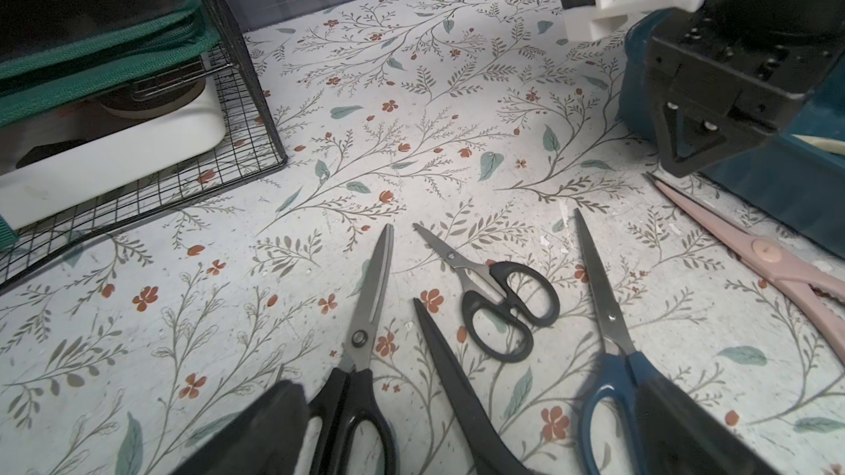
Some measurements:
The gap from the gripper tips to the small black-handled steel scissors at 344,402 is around 5.1 in.
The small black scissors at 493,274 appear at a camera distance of 9.3 in.
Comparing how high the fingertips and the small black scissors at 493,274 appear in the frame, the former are lower.
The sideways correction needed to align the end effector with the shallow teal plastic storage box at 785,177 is 8.1 in to the right.
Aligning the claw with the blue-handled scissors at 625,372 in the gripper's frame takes 3.4 in to the right and 3.1 in down.
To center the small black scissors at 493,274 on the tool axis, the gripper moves 0.7 in to the right and 2.5 in down.
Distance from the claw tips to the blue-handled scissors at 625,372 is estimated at 5.4 in.
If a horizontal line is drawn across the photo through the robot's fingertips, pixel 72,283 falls above it.
